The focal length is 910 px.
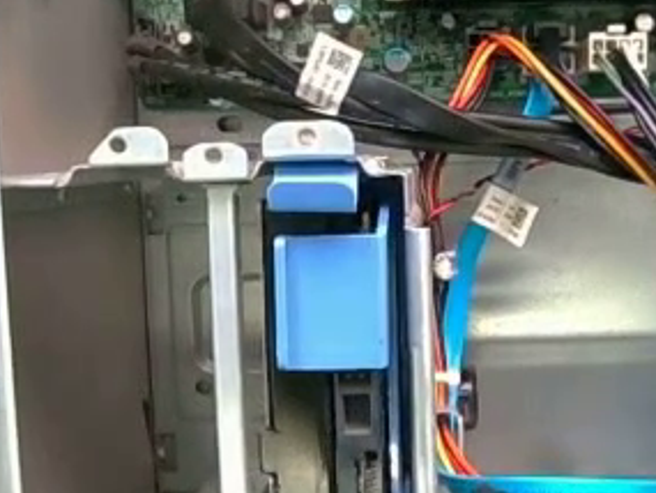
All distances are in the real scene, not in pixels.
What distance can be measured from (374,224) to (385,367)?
0.095 ft

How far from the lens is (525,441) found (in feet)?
1.102

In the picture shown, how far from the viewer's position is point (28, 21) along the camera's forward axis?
0.230m

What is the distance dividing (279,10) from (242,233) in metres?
0.137

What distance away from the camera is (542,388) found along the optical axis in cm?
33.3

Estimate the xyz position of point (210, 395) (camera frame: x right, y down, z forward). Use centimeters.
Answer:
(-4.3, 5.5, 34.4)

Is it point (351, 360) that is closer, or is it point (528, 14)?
point (351, 360)

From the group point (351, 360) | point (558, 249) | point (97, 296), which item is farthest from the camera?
point (558, 249)

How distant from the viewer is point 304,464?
187mm

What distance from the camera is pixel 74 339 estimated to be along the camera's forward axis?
268 mm

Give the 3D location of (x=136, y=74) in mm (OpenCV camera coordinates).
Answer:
(-62, -56, 305)

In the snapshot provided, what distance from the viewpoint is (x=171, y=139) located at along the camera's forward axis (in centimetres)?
32.6

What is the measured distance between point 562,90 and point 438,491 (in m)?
0.125

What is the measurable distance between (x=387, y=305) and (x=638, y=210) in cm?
17.7

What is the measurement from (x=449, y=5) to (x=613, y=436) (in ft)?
0.551

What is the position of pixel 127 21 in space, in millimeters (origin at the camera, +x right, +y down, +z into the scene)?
(-66, -75, 313)

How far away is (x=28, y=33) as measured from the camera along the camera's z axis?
22.9 cm

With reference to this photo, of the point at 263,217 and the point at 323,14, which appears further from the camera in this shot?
the point at 323,14

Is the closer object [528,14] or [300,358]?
[300,358]

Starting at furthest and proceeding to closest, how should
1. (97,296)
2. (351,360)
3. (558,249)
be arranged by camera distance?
(558,249) > (97,296) > (351,360)

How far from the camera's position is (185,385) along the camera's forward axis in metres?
0.343

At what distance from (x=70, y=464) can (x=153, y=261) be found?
0.101 m

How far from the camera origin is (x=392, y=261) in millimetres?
183
